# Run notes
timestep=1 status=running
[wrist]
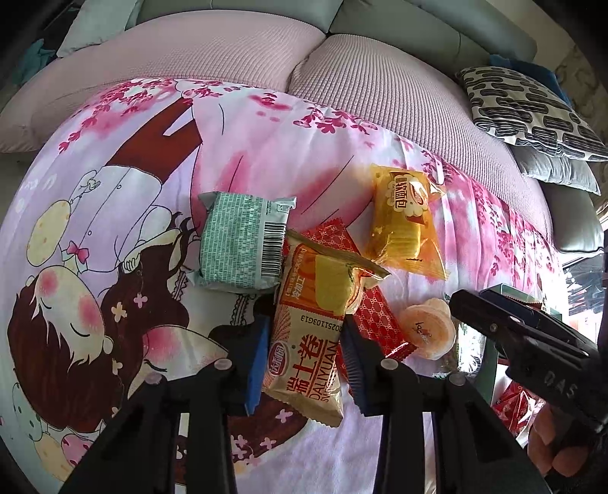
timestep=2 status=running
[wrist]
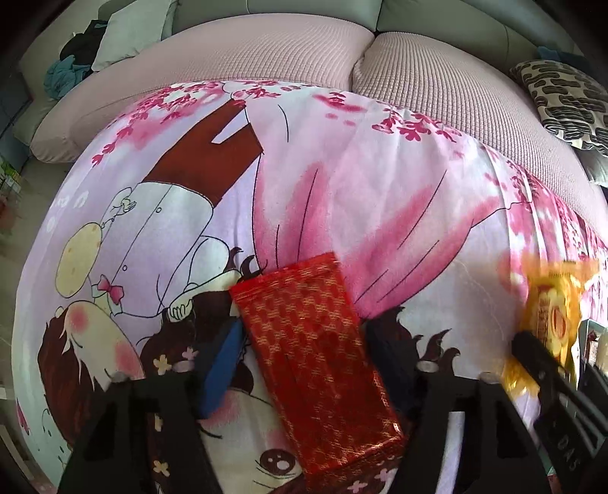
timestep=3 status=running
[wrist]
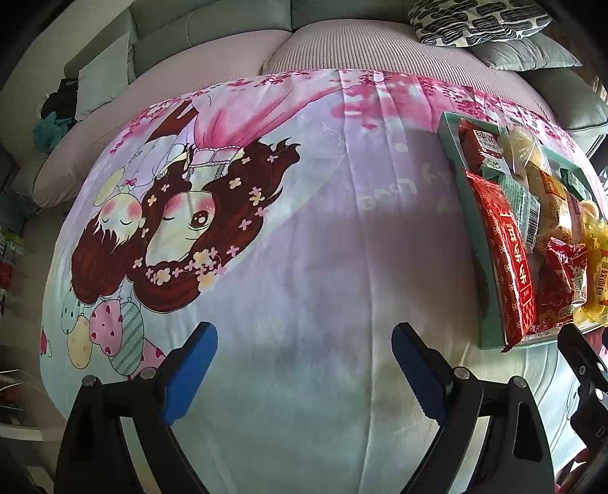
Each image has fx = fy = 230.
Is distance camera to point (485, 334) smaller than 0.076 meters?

Nope

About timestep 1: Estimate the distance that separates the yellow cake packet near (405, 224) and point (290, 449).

0.170 meters

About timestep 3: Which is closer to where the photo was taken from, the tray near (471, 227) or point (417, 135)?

The tray near (471, 227)

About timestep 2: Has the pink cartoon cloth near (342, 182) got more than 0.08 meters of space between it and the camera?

Yep

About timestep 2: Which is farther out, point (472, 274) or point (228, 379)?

Point (472, 274)

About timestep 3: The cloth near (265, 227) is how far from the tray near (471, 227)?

0.164 meters

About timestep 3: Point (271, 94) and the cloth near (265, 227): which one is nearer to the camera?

The cloth near (265, 227)

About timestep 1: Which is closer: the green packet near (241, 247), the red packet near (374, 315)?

The green packet

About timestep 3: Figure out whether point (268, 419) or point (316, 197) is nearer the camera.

Point (268, 419)

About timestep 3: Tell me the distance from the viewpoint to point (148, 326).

0.162 meters

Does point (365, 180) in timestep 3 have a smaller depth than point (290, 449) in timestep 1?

Nope

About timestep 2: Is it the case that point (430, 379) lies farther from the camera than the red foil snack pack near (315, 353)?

Nope

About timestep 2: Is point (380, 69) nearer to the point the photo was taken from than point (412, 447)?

Nope

